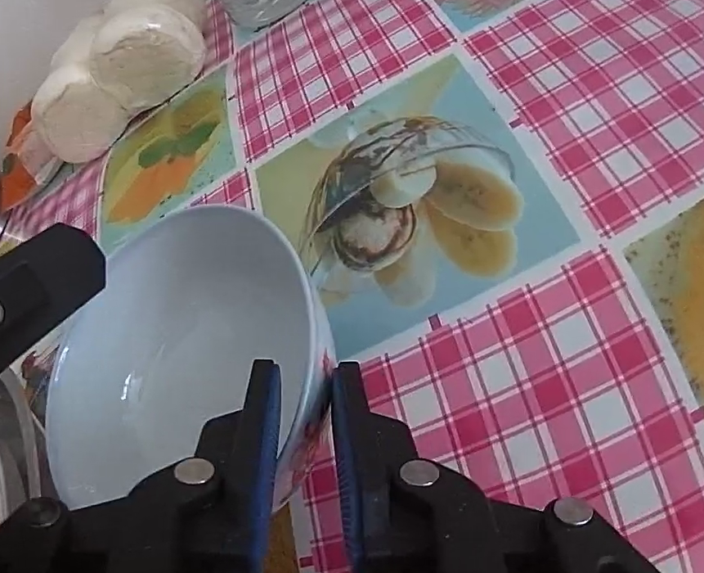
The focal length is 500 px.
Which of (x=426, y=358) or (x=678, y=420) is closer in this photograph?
(x=678, y=420)

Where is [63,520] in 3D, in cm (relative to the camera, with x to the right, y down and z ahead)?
(-4.4, 3.8, 6.3)

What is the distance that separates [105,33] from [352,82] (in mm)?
185

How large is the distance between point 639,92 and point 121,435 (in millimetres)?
229

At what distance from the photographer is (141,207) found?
277 mm

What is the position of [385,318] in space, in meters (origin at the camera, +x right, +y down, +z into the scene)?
(0.012, 0.011, 0.173)

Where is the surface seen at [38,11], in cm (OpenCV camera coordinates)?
(-33.0, -28.9, 39.8)

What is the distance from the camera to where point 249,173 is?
241mm

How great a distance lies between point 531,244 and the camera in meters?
0.157

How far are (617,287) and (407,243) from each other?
0.076m

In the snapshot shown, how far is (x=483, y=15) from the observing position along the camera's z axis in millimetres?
209

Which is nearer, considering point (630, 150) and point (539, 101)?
point (630, 150)

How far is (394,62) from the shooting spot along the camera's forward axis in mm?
223

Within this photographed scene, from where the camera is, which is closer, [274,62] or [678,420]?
[678,420]

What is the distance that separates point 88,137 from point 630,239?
1.144 ft

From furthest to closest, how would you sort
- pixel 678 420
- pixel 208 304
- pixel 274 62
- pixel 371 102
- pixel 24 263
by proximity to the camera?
pixel 274 62, pixel 371 102, pixel 208 304, pixel 678 420, pixel 24 263

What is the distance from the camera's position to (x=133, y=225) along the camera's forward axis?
0.275m

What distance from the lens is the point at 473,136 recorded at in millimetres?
186

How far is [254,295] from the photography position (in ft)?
0.530

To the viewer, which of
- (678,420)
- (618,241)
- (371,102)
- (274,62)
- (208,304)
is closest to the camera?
(678,420)

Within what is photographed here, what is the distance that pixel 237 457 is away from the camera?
8.6 cm

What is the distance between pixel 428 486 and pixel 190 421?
109 mm

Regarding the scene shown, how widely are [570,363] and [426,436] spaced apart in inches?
1.89
